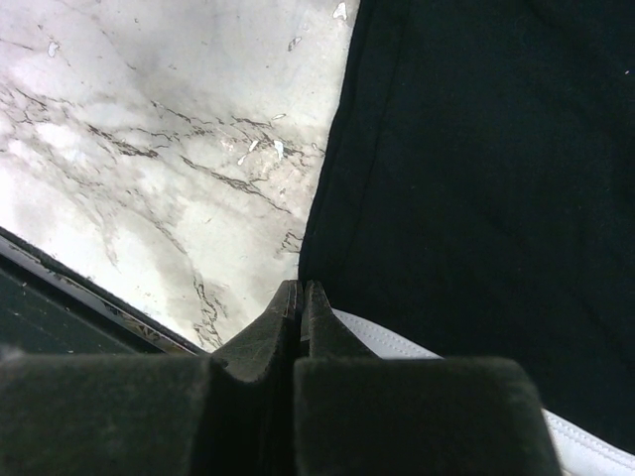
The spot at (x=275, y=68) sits 13.4 cm from the camera.
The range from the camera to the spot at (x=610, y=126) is 11.9 cm.
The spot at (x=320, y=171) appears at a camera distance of 14.3 cm.
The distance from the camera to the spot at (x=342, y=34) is 12.7 cm.
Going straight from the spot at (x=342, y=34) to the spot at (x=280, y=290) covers 8.7 cm.
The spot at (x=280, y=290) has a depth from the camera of 13.2 cm.
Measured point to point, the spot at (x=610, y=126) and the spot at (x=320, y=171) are 9.3 cm apart.
